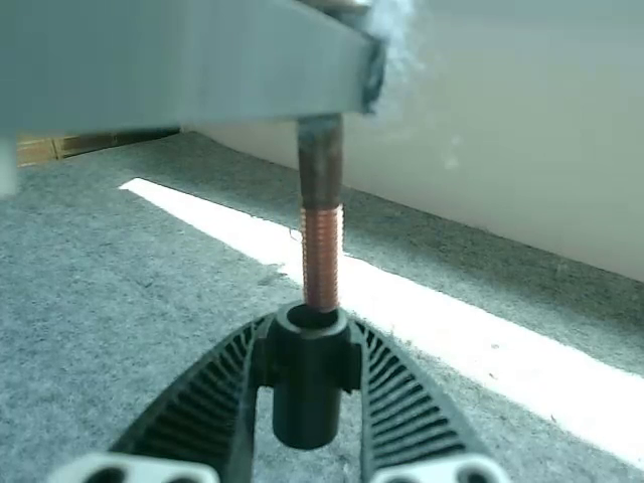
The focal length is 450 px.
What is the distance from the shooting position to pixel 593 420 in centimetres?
27.3

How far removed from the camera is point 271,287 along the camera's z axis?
1.233 feet

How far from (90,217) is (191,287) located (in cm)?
18.0

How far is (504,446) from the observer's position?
25.4 centimetres

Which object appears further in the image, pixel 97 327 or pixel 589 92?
pixel 589 92

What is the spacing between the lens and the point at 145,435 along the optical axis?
8.0 centimetres

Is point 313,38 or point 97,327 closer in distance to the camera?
point 313,38

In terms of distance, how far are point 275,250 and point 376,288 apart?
108 millimetres

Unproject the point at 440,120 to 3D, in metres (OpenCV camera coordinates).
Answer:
(0.112, -0.128, 0.477)

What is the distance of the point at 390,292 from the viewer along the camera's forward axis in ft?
1.24

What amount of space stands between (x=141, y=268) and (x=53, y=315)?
3.07 inches

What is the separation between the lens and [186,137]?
72.9 centimetres

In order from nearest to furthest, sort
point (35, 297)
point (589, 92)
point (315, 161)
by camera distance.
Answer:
1. point (315, 161)
2. point (35, 297)
3. point (589, 92)

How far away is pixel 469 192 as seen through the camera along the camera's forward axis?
48.6cm

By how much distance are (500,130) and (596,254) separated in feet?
0.48

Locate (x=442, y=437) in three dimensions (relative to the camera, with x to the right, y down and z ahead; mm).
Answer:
(19, 35, 81)

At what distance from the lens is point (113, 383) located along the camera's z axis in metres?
0.28

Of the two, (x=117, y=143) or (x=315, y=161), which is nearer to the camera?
(x=315, y=161)

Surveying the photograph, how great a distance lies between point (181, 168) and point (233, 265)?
10.26 inches

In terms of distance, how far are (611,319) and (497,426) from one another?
16.3 cm

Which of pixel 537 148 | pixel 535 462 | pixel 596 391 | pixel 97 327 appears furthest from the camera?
pixel 537 148

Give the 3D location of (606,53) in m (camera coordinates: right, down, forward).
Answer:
(0.221, -0.153, 0.369)

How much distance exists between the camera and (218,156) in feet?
2.15
